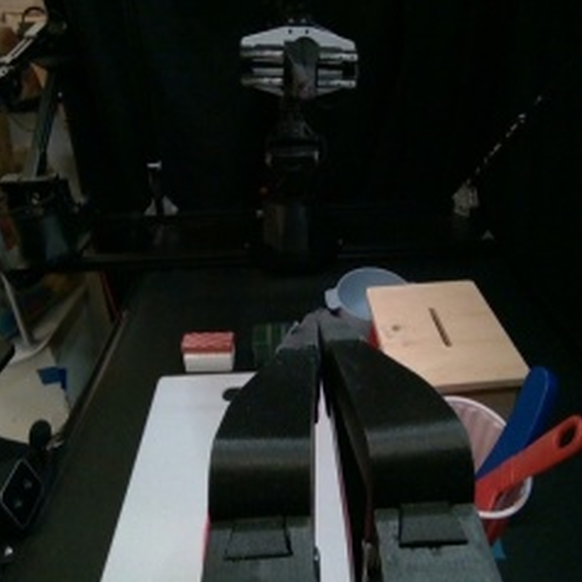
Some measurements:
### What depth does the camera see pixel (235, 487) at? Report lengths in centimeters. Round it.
7

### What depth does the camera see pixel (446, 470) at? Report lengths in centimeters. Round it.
7

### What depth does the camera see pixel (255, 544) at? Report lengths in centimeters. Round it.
7

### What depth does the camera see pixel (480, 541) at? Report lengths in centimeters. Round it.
7

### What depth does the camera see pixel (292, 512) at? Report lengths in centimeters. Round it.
7

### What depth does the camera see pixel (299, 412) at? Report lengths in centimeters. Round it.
8

